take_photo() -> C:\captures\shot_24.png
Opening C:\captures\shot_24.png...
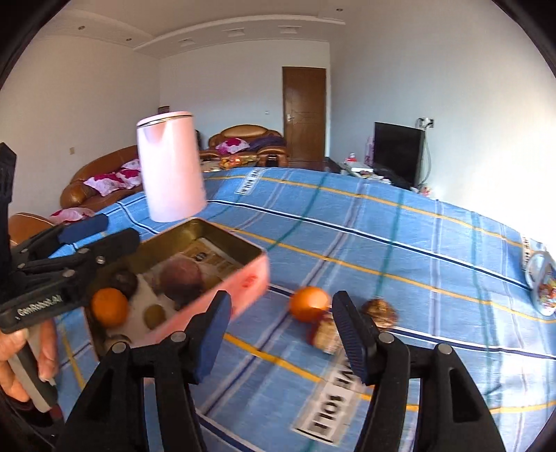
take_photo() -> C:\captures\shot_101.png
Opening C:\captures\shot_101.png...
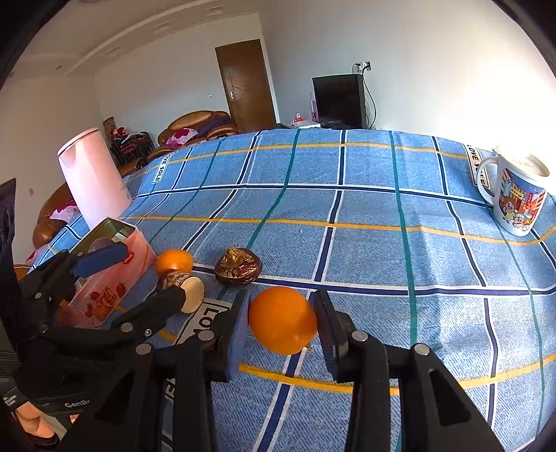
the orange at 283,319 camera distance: 101 millimeters
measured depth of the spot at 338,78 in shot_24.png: 2899 millimeters
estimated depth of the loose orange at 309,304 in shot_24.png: 186 millimeters
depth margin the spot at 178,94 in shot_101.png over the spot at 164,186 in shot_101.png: 2648 millimeters
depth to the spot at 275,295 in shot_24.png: 231 millimeters
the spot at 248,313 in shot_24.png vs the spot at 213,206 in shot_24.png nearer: The spot at 248,313 in shot_24.png
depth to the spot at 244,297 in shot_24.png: 207 millimeters
